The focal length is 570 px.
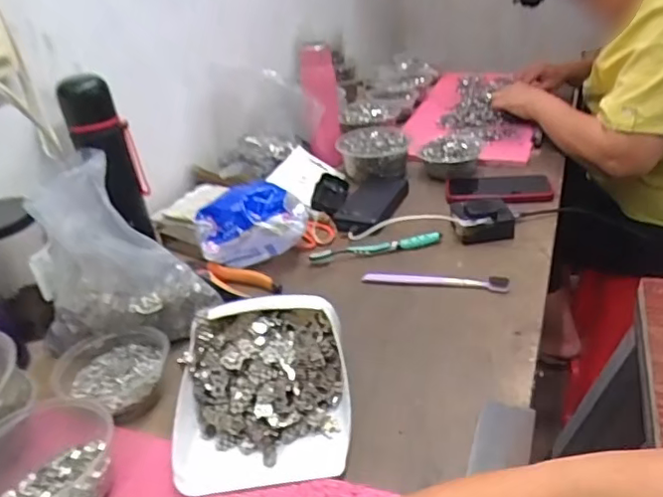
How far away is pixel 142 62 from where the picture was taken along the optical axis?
3.245ft

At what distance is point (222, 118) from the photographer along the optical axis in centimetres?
104.3

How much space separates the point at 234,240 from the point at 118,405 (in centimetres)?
26.4

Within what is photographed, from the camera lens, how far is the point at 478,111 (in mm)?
1158

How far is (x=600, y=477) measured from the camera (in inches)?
12.89

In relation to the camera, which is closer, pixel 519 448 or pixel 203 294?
pixel 519 448

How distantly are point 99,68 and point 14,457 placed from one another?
686 millimetres

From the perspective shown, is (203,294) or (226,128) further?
(226,128)

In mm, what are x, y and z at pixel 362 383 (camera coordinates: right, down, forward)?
(31, 135, 572)

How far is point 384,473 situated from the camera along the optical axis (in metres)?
0.483

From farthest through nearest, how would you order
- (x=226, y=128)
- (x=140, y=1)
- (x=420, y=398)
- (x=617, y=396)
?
1. (x=226, y=128)
2. (x=140, y=1)
3. (x=617, y=396)
4. (x=420, y=398)

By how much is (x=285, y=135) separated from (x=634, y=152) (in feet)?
1.970

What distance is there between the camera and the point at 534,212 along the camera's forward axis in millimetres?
830

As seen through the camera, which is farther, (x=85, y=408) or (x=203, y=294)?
(x=203, y=294)

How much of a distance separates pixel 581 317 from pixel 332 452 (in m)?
1.228

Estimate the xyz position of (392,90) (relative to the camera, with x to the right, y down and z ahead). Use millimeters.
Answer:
(143, -371, 1340)

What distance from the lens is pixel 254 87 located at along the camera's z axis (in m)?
1.012

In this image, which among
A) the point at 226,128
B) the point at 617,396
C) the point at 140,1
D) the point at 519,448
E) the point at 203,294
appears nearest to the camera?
the point at 519,448

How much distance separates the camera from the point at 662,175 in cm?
96.9

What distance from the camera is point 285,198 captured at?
2.563 feet

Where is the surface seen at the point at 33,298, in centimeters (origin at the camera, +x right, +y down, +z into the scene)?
(-35.3, 6.0, 71.0)

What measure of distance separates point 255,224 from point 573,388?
37.59 inches

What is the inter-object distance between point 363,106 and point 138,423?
80.7 cm
